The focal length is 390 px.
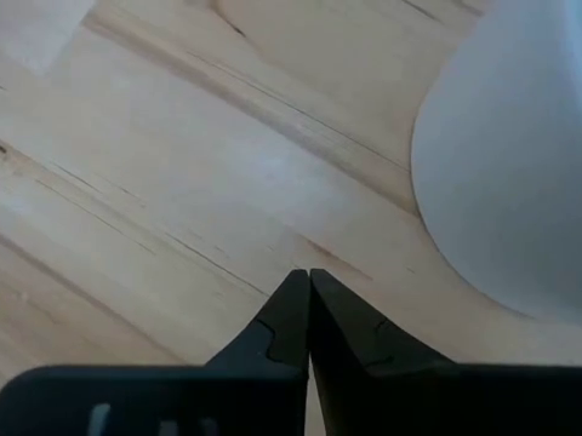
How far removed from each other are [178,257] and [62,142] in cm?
5.8

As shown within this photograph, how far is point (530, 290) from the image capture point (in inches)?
3.86

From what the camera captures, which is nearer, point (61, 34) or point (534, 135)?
point (534, 135)

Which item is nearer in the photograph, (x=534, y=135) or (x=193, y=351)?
(x=534, y=135)

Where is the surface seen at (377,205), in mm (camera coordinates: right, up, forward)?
(27, 4, 124)

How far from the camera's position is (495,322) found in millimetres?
118

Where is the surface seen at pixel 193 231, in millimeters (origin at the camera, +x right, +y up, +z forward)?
(-31, -4, 125)

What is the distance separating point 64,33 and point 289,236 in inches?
4.25

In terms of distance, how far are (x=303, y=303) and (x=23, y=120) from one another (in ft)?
0.392

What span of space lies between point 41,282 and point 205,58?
0.303 ft

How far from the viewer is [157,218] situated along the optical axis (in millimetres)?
126

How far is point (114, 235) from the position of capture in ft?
0.413

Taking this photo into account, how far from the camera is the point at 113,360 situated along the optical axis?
0.120 metres

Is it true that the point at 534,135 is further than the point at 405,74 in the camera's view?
No

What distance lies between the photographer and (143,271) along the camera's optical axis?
12.4cm

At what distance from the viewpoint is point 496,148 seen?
77 millimetres

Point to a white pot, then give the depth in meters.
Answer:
[557,158], 0.063 meters

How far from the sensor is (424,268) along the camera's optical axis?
0.397ft
